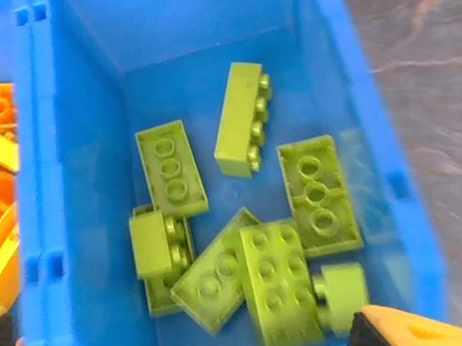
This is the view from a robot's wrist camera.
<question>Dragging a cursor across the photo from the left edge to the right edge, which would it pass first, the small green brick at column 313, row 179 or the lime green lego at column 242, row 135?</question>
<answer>The lime green lego</answer>
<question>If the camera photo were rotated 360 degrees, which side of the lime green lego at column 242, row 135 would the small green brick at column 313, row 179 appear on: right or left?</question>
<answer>Right</answer>
